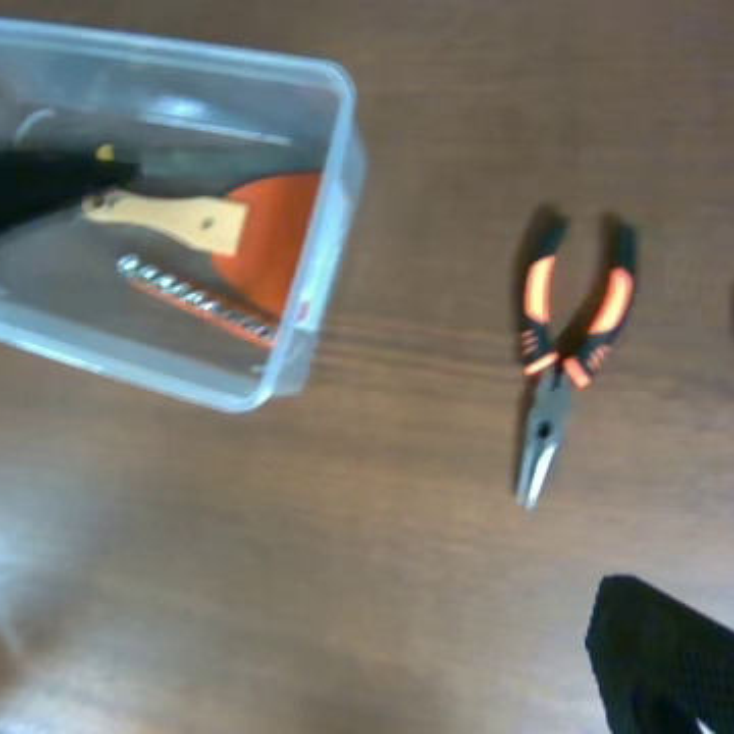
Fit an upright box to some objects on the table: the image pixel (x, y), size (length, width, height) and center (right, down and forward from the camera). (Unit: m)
- black orange needle-nose pliers: [555, 372], [0.161, 0.056, 0.018], [0.115, -0.001, 0.394] m

